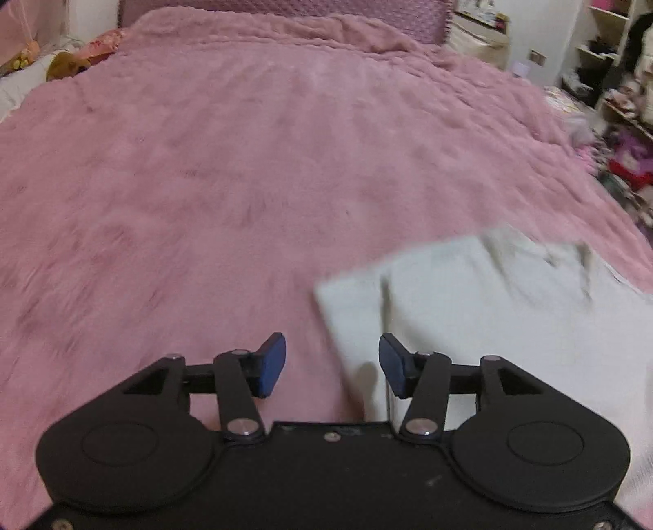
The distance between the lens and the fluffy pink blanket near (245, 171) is 315 mm.
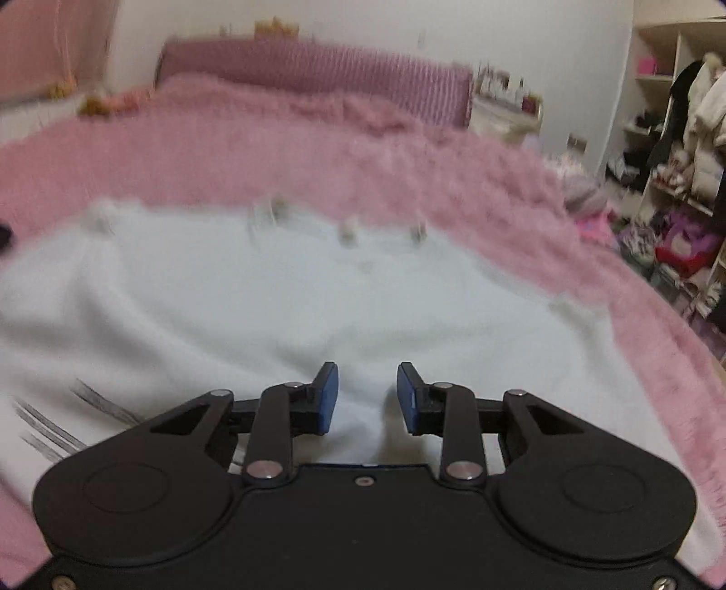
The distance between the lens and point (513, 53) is 1738 mm.
